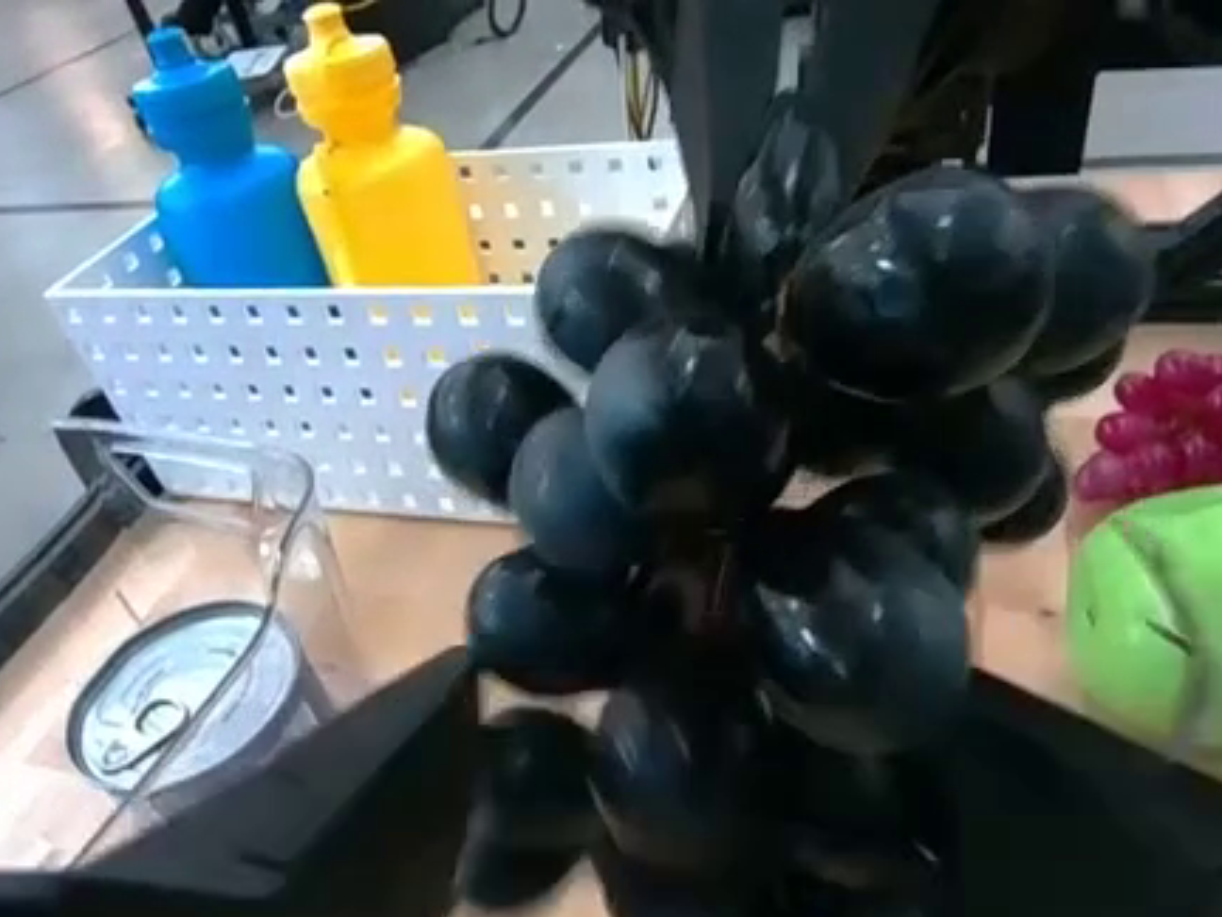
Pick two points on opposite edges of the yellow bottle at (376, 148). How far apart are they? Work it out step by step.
True span ≈ 6.2 cm
Endpoints: (301, 168), (433, 134)
Apparent span = sqrt((433 - 301)^2 + (168 - 134)^2) = 136 px
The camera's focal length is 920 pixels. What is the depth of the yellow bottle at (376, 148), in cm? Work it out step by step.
Distance = focal length * true span / apparent span = 920 * 6.2 / 136 = 41.9 cm
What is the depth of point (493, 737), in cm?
10.5
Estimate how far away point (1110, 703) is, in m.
0.286
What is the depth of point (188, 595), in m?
0.428
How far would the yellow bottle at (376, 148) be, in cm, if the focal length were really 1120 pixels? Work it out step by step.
Distance = focal length * true span / apparent span = 1120 * 6.2 / 136 = 51.1 cm
